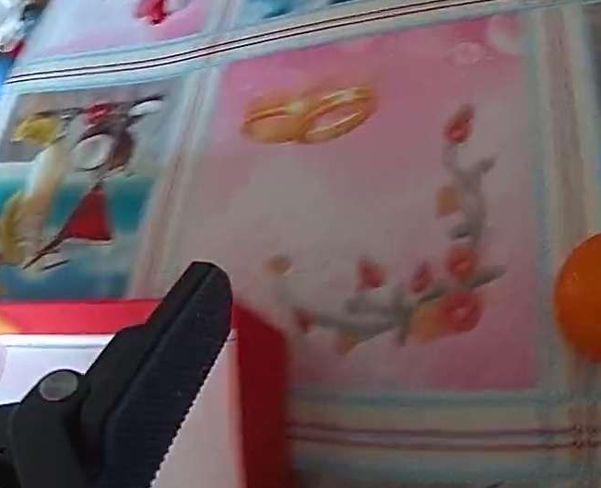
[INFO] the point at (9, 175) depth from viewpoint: 26.2cm
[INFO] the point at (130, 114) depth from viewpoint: 24.4cm
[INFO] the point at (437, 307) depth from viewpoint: 15.0cm
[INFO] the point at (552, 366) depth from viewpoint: 13.0cm
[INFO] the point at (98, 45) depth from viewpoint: 27.6cm
